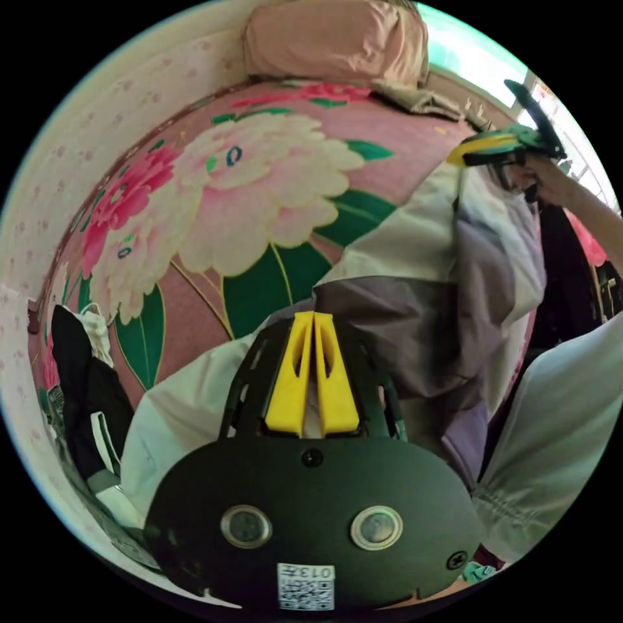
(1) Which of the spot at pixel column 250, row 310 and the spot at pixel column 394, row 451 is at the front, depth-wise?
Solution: The spot at pixel column 394, row 451
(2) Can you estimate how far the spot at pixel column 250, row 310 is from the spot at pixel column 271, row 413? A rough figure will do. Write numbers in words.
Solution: Seven inches
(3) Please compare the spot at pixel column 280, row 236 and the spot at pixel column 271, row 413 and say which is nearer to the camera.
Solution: The spot at pixel column 271, row 413
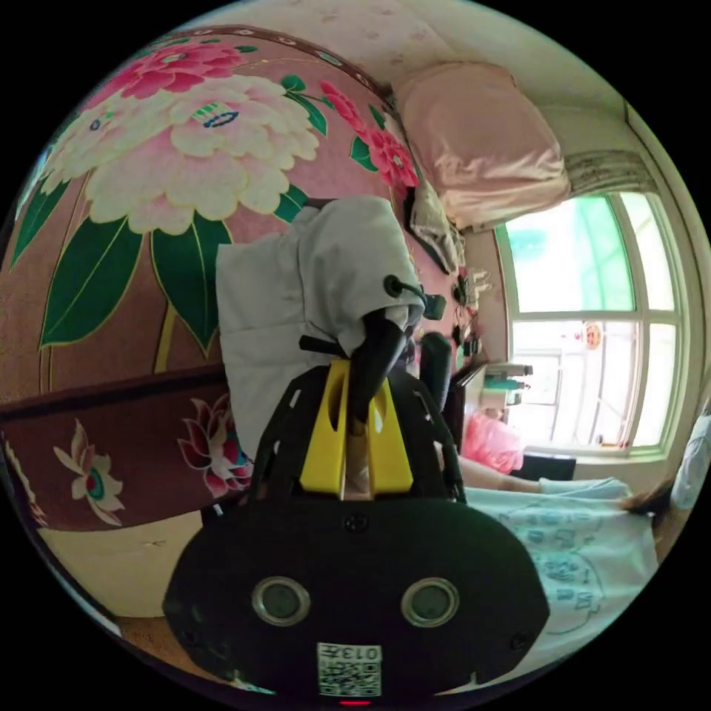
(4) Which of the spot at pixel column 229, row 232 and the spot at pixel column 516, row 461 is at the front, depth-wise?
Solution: The spot at pixel column 229, row 232
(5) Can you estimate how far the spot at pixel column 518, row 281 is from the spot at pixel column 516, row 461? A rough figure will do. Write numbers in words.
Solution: Fifty inches
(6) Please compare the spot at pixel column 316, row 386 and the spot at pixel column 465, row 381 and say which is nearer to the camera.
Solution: The spot at pixel column 316, row 386
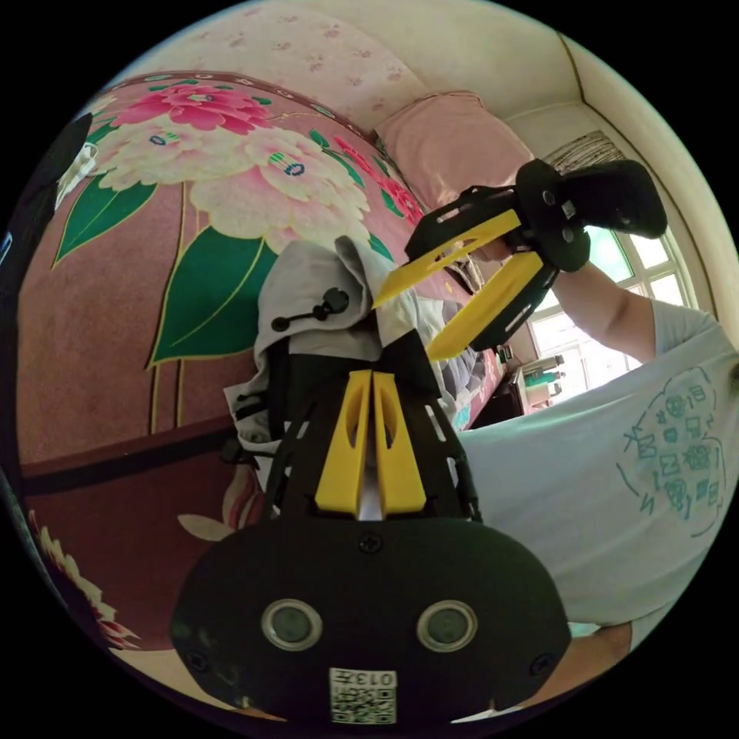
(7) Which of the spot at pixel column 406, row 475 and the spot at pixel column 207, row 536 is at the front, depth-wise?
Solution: The spot at pixel column 406, row 475
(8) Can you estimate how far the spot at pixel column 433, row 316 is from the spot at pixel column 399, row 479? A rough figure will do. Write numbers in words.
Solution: Sixteen inches
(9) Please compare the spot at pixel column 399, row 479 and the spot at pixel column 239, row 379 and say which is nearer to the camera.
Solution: The spot at pixel column 399, row 479
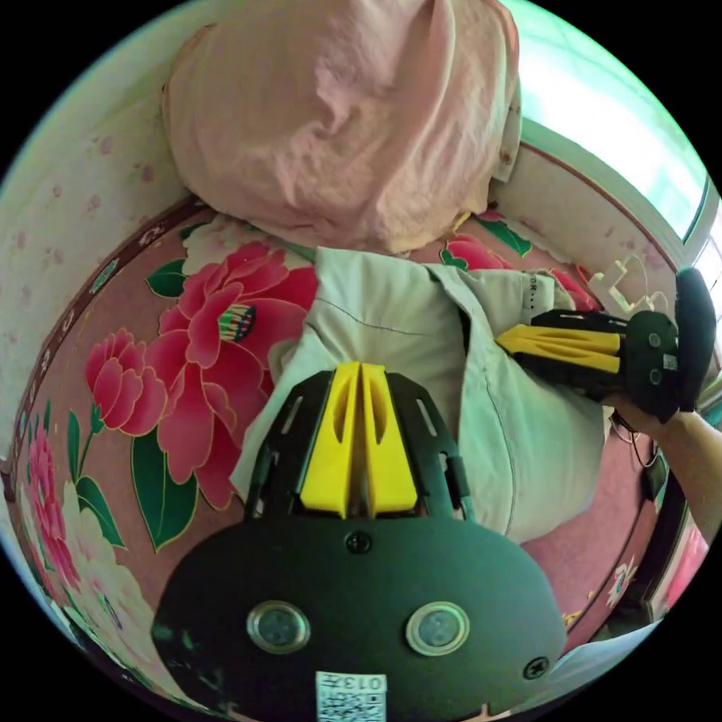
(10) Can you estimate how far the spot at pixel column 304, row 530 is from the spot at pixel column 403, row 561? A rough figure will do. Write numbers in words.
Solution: One inch
